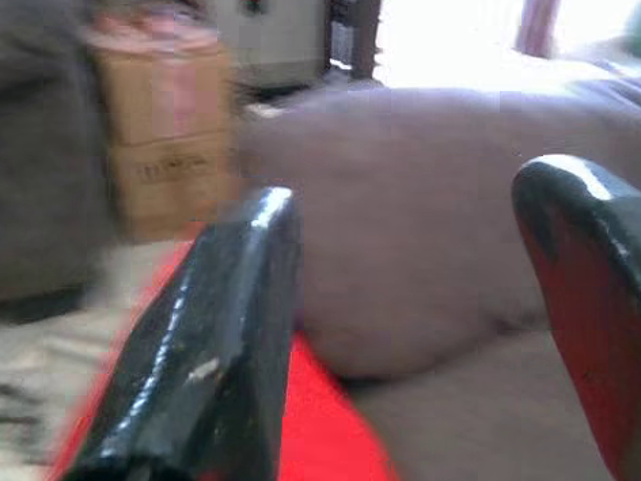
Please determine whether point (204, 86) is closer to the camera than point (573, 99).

no

